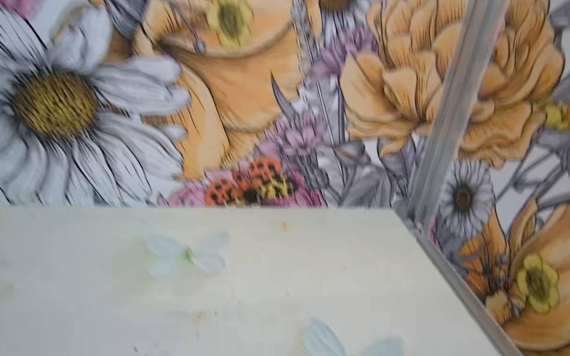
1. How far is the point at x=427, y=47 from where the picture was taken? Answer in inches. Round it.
19 inches
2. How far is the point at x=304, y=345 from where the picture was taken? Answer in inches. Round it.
12 inches
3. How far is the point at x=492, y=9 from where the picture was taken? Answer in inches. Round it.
17 inches
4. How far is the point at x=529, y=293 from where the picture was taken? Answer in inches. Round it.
14 inches
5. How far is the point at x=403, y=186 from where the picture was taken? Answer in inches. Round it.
23 inches
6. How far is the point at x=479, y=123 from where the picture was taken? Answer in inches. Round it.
18 inches
